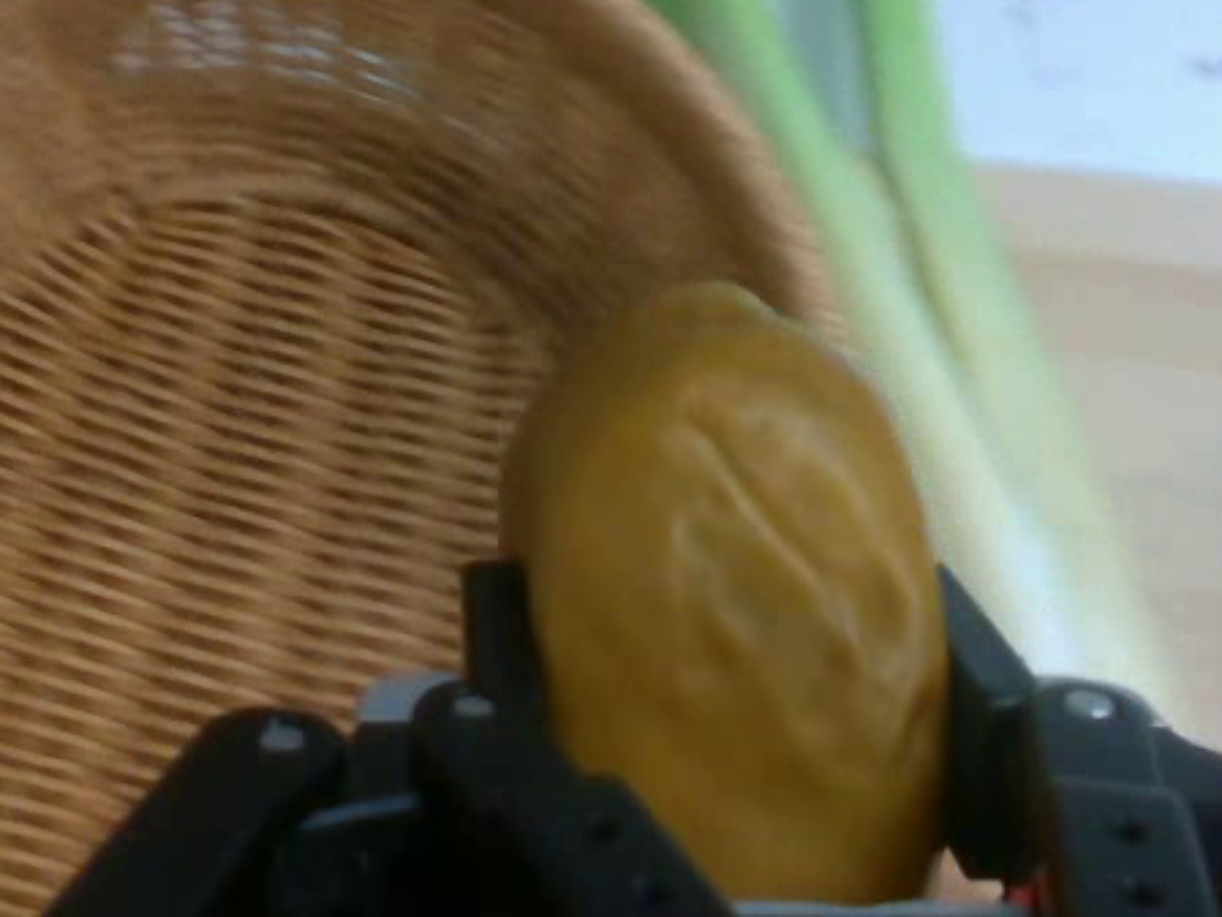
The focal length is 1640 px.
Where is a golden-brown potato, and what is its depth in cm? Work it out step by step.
Location: (736, 580)
Endpoints: (542, 661), (933, 554)
Size in the image = sqrt((933 - 542)**2 + (661 - 554)**2) = 405 px
True size ~ 3.9 cm
Depth = focal length * true size / size in the image = 1640 * 3.9 / 405 = 15.8 cm
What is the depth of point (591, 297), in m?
0.357
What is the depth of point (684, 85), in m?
0.324
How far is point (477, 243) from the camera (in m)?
0.371
